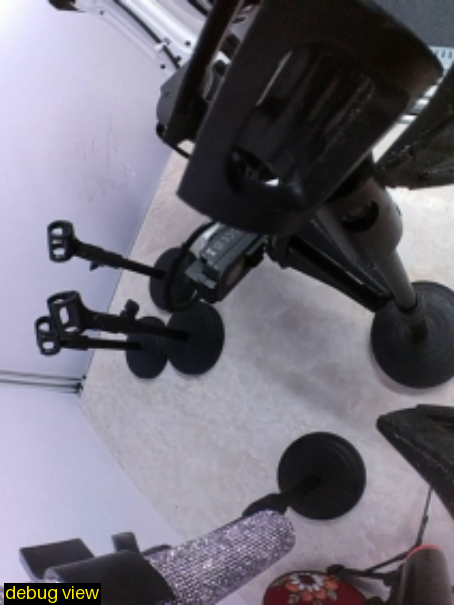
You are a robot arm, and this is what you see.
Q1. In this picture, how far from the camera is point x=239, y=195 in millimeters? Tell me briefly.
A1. About 75 mm from the camera.

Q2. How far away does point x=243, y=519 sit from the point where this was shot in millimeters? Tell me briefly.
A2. Point x=243, y=519 sits about 179 mm away.

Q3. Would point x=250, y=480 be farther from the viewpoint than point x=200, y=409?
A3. No

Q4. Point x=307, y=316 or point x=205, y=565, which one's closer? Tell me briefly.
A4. It's point x=205, y=565.

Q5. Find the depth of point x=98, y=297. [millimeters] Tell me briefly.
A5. Roughly 766 mm from the viewpoint.

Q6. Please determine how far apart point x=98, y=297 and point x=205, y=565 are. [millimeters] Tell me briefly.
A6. roughly 720 mm

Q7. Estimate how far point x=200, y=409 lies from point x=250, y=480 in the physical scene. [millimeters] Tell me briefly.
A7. Around 132 mm.

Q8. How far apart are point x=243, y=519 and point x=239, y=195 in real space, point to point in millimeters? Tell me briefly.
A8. The distance is about 192 mm.

